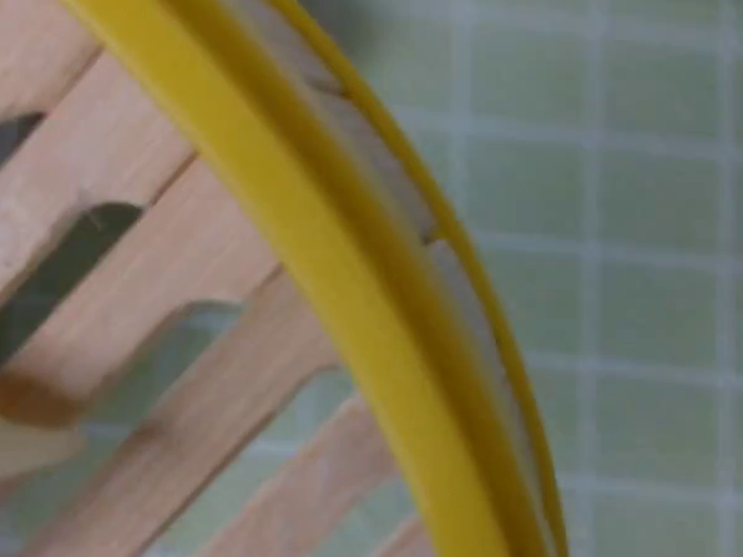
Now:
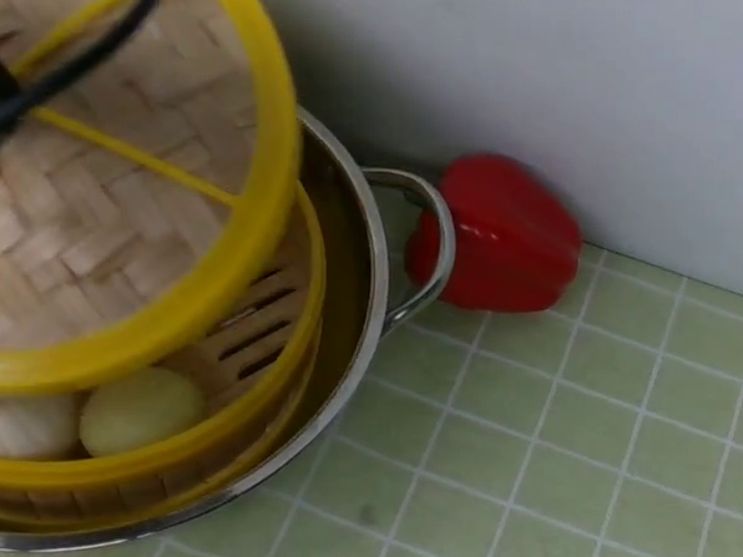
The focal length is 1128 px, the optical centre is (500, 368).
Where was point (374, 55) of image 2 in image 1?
out of view
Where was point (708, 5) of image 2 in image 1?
out of view
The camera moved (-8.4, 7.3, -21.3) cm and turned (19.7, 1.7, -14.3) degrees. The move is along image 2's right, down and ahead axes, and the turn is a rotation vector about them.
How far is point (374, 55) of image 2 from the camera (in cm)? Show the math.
In image 1: out of view, so can't triangulate
Depth by eye ~ 58.0 cm
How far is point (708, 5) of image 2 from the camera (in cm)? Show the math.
In image 1: out of view, so can't triangulate
Depth by eye ~ 49.2 cm
